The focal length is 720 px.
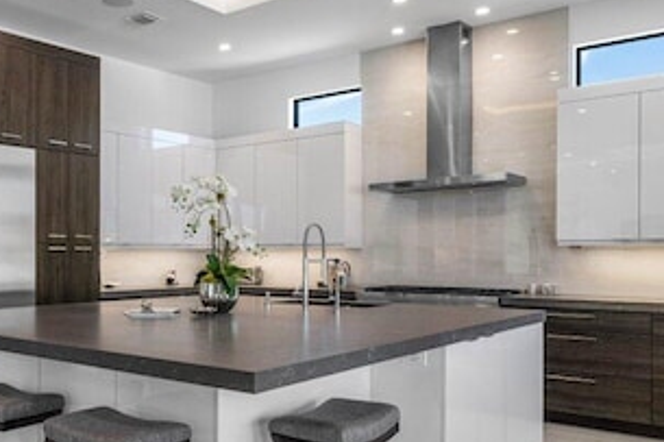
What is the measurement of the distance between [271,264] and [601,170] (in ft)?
10.5

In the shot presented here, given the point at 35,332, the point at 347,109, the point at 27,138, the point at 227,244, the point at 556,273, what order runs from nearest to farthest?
the point at 35,332 < the point at 227,244 < the point at 27,138 < the point at 556,273 < the point at 347,109

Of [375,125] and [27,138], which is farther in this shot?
[375,125]

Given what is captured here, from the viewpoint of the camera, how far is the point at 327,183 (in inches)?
258

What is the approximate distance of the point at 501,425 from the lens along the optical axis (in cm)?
346

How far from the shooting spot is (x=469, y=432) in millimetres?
3130

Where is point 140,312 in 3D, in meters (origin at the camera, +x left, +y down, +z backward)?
(0.93, 0.44, -3.34)

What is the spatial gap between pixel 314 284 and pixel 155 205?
5.54 feet

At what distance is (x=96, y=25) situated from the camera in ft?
18.1

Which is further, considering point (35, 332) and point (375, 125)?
point (375, 125)

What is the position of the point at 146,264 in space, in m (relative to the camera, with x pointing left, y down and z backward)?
(1.83, 0.43, -6.86)

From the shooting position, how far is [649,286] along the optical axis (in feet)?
18.2

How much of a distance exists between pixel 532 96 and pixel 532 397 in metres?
2.84

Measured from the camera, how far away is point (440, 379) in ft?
9.59

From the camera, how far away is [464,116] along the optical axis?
6.15 metres

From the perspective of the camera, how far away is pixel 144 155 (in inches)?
251

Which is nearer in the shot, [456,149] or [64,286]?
[64,286]

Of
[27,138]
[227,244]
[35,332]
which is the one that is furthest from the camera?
[27,138]

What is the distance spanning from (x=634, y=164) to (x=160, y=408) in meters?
4.01

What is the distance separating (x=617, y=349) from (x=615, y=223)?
2.89 ft

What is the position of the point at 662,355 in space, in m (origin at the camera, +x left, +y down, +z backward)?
(-2.01, 0.86, -4.92)

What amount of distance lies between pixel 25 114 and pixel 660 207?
4371mm

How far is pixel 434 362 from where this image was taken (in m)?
2.94
